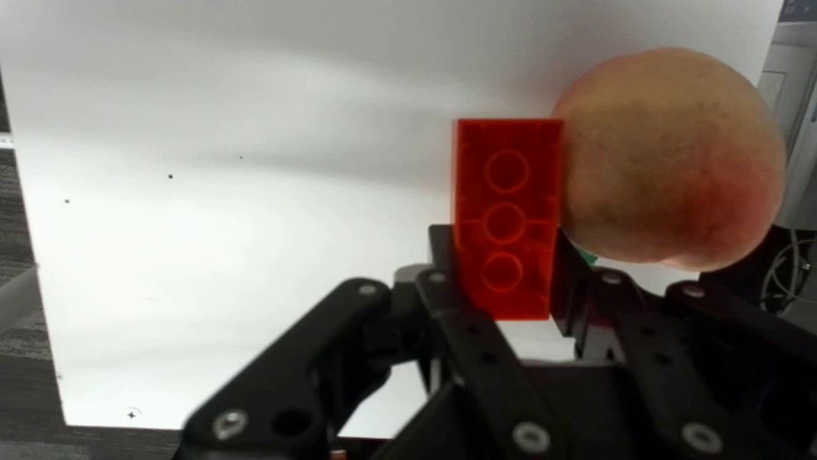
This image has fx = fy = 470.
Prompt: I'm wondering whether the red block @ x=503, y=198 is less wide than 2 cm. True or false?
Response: false

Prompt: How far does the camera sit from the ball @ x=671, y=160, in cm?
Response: 13.1 cm

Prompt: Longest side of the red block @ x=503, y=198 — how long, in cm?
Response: 6.2 cm

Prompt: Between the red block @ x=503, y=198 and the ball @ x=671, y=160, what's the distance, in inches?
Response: 1.8 in

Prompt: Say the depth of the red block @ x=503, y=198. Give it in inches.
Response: 5.6 in

